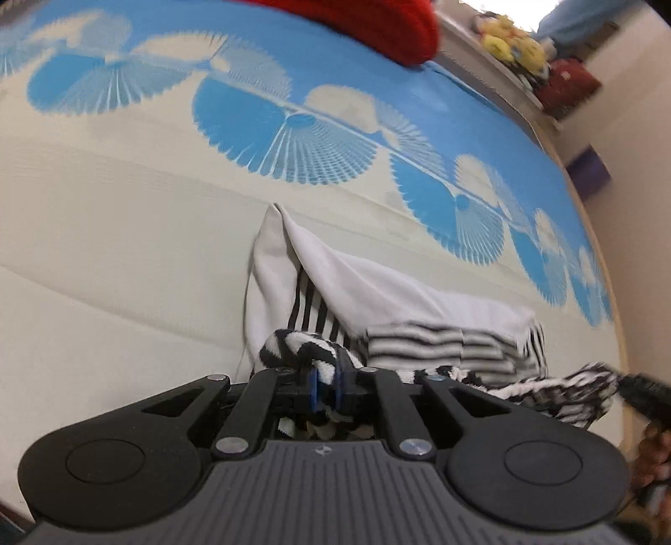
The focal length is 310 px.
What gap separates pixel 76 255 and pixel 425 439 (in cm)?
26.6

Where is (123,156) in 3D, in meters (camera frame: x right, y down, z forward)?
(-0.199, -0.121, 0.240)

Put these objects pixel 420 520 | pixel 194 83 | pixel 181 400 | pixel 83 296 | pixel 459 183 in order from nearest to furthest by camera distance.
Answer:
pixel 420 520 < pixel 181 400 < pixel 83 296 < pixel 194 83 < pixel 459 183

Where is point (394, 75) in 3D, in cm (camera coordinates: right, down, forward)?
(15.6, -46.3, 58.4)

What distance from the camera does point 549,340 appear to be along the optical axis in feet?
1.469

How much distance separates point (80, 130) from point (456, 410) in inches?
15.10

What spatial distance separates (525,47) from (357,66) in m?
1.087

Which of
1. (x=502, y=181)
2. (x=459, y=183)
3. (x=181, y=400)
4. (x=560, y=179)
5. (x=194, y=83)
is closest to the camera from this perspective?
(x=181, y=400)

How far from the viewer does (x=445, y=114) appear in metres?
0.606

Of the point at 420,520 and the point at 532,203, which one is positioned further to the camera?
the point at 532,203

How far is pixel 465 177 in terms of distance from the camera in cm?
51.1

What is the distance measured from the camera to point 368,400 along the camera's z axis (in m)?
0.096

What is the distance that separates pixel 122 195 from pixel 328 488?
0.281 meters

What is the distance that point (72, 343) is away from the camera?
170 mm

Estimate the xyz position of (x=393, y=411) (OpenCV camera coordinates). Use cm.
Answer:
(1.7, 3.4, 7.4)

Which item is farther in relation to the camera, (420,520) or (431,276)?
(431,276)

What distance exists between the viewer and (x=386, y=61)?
60.7cm

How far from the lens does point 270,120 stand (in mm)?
345

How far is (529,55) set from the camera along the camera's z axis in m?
0.890

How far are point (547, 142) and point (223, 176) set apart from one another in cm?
147.1

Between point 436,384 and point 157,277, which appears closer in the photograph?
point 436,384

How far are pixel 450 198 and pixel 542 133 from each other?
47.47 inches

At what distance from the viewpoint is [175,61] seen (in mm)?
319
